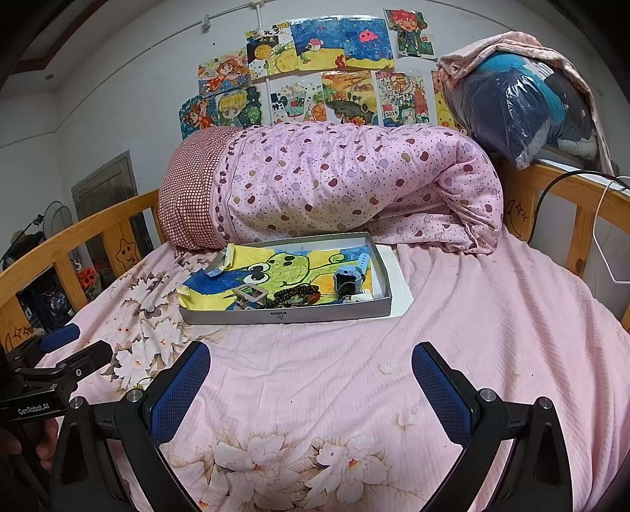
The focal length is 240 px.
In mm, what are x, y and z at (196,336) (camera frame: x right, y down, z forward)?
(-182, 99, 347)

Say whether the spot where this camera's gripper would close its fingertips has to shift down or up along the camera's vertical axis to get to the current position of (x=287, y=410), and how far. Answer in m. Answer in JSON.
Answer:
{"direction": "down", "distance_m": 0.107}

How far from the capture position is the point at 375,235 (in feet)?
1.87

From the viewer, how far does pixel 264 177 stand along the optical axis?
0.53 meters

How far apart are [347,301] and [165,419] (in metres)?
0.29

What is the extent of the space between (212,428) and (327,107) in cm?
128.2

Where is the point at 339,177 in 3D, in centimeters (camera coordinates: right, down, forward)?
(5.8, -19.4, 45.6)

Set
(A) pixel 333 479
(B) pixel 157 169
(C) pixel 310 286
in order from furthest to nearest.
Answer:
(B) pixel 157 169, (C) pixel 310 286, (A) pixel 333 479

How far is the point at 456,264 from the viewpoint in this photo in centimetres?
41.0

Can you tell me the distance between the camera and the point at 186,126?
1053 mm

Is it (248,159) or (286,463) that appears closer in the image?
(286,463)

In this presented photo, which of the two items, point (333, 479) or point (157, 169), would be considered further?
point (157, 169)

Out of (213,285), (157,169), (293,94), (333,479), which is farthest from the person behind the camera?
(157,169)

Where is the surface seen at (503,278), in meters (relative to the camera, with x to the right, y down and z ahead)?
(0.334, 0.007, 0.321)

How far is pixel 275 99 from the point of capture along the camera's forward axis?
38.73 inches

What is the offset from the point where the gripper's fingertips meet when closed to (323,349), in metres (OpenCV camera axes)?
(0.016, 0.059, 0.170)

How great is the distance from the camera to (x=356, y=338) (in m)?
0.31

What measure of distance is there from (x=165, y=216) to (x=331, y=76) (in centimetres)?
101.9

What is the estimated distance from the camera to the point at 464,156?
37.3cm

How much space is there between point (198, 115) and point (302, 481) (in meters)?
1.50

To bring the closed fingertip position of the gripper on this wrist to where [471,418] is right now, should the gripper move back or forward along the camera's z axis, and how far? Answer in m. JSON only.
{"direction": "back", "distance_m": 0.074}

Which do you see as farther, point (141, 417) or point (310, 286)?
point (310, 286)

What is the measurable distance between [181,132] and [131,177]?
51.2cm

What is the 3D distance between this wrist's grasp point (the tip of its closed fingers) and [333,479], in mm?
141

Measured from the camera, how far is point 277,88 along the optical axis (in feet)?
3.12

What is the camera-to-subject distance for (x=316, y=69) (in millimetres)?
888

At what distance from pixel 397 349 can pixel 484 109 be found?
1.824ft
